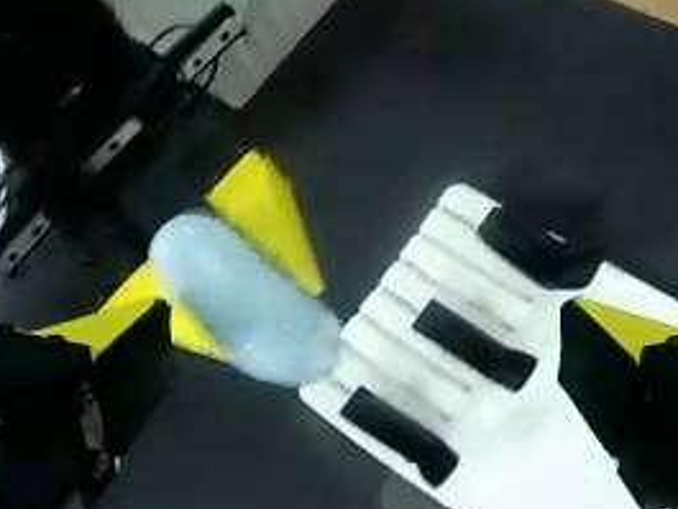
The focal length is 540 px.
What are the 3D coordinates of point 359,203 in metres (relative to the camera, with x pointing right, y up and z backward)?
(0.013, 0.032, -0.339)

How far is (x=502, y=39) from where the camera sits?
1.137 ft

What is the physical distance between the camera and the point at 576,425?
25.6 centimetres

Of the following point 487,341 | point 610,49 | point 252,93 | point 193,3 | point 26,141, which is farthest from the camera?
point 193,3

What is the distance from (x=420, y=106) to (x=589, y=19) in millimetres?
142

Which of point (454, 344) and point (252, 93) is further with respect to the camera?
point (252, 93)

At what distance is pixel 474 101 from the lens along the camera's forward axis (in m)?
0.338

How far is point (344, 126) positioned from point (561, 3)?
0.187m

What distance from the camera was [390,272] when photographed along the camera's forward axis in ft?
1.022

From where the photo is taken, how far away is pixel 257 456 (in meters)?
0.307

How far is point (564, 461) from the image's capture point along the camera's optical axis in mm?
253

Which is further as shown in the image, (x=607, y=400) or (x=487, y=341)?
(x=487, y=341)

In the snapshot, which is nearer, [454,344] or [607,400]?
[607,400]

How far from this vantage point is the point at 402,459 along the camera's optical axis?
0.280 meters

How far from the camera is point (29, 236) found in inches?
7.32

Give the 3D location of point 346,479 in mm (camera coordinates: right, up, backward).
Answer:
(2, -130, -290)

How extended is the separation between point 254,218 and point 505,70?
260mm

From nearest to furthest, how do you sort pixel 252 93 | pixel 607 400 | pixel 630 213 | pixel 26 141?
pixel 607 400
pixel 26 141
pixel 630 213
pixel 252 93

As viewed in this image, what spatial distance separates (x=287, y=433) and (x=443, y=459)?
0.103m

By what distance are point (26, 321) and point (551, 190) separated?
0.396 metres

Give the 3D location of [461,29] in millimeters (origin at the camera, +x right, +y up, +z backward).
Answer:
(88, 161, -359)

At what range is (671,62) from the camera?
30.2cm

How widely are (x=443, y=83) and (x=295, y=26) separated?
123 mm
